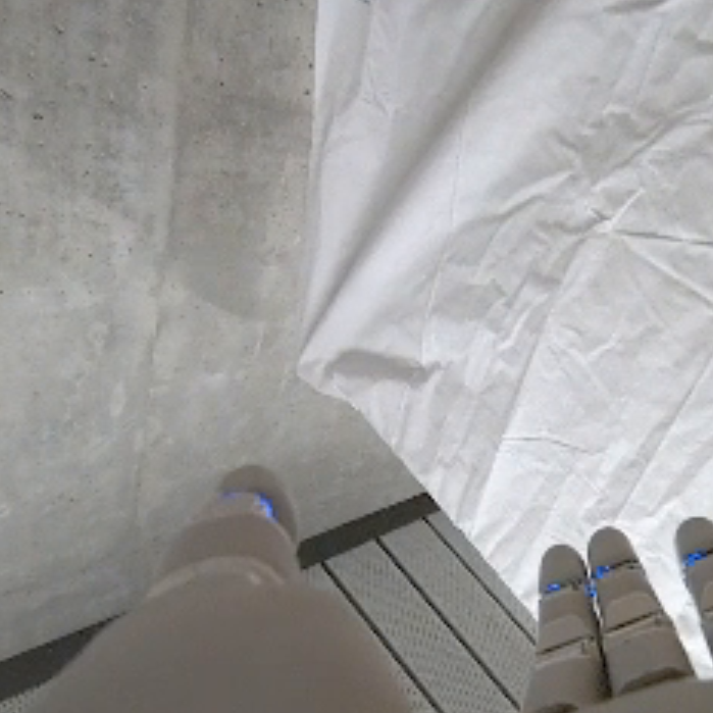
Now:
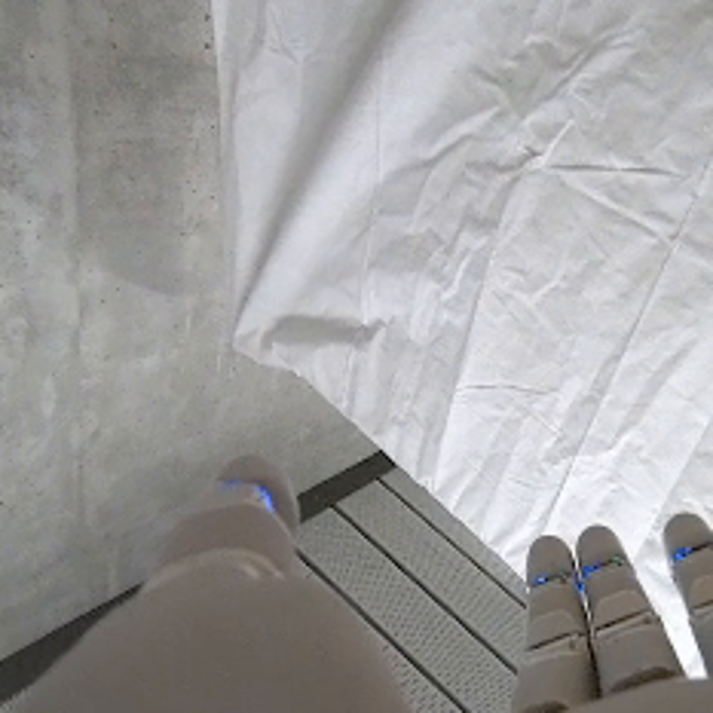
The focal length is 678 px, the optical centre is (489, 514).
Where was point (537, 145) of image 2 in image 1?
[605, 210]
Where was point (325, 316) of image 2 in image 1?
[386, 354]
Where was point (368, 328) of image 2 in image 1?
[426, 370]
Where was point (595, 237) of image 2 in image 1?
[654, 304]
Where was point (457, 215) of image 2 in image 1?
[522, 270]
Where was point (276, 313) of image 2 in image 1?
[340, 346]
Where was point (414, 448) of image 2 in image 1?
[457, 491]
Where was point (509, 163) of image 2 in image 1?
[577, 225]
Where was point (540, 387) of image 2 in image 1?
[586, 445]
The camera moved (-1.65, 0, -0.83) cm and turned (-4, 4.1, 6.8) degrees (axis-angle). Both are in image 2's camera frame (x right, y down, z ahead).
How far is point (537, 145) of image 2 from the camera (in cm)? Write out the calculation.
Same point in image 1: (605, 210)
Lens distortion: small, but non-square pixels can throw off triangulation
Estimated depth ~ 74.3 cm
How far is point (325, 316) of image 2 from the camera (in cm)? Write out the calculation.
Same point in image 1: (386, 354)
Lens distortion: small, but non-square pixels can throw off triangulation
Estimated depth ~ 104.4 cm
